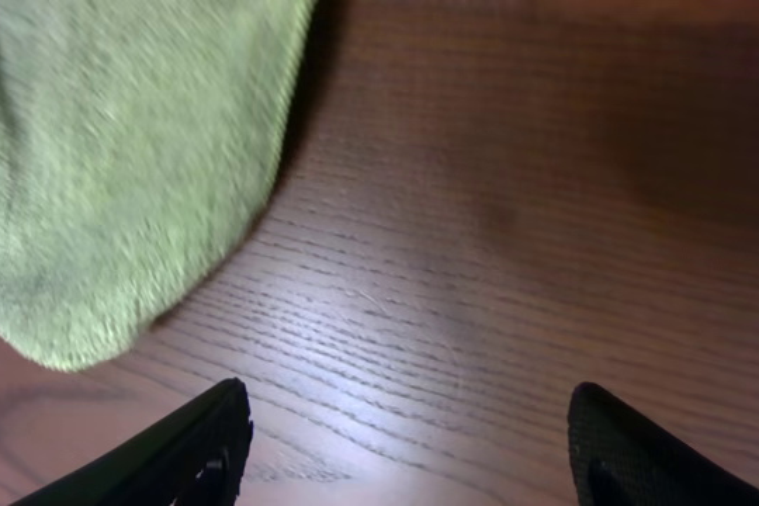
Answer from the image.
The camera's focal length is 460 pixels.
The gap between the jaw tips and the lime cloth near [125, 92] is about 17.0 cm.
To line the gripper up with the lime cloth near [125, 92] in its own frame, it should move 11.1 cm to the left and 5.4 cm up.
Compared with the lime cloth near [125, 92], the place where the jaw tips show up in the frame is lower.
